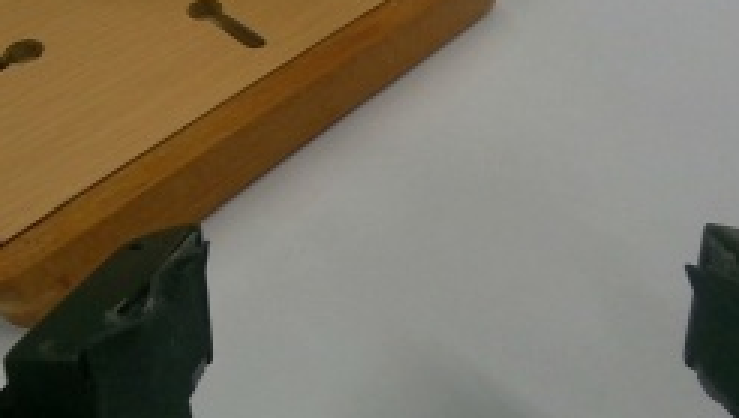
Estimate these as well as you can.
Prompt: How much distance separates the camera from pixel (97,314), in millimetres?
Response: 72

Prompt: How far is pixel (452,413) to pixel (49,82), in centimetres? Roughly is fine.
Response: 13

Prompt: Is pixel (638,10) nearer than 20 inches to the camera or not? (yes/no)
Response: yes

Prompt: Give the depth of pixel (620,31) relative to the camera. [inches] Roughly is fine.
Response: 8

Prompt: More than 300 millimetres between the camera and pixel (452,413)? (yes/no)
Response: no

